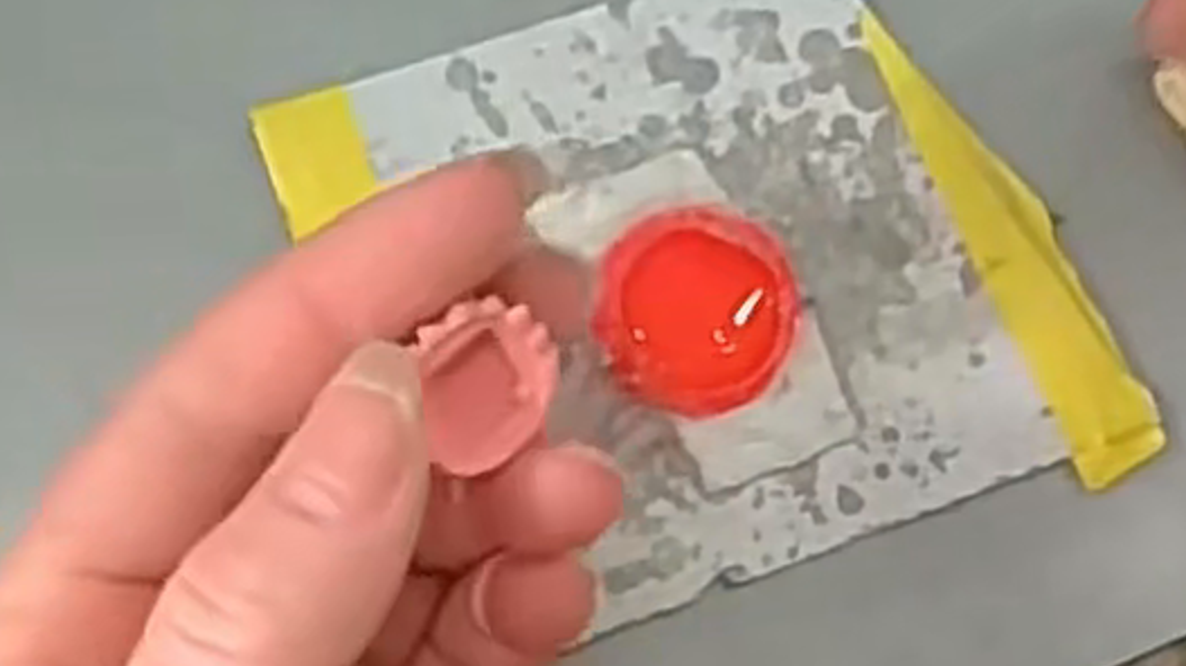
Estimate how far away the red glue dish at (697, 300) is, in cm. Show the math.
Edge pixels: (697, 205), (697, 420)
Physical size ≈ 3.2 cm
Size in the image = 420 − 205 = 215 px
Focal length ≈ 1620 px
Distance = focal length × physical size / size in the image = 1620 × 3.2 / 215 = 24.1 cm
